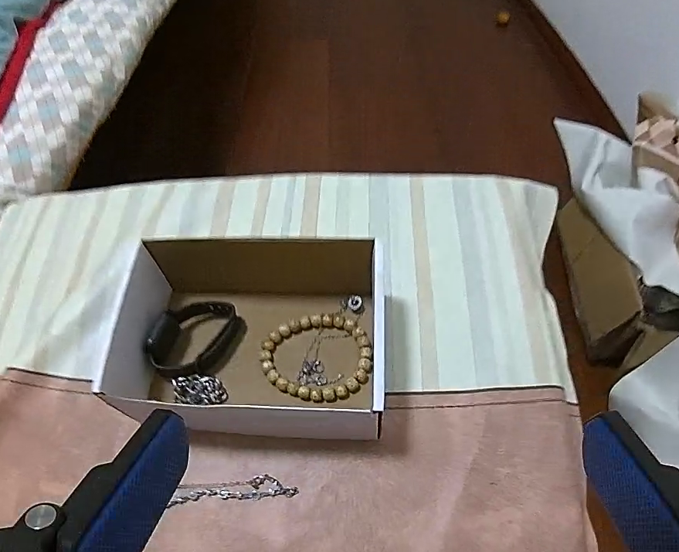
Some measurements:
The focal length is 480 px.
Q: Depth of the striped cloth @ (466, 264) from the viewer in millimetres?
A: 390 millimetres
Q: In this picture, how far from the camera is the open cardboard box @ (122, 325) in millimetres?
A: 305 millimetres
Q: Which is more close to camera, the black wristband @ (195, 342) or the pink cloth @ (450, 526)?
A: the pink cloth
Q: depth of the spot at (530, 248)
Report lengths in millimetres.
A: 402 millimetres
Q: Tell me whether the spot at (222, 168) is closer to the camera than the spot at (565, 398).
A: no
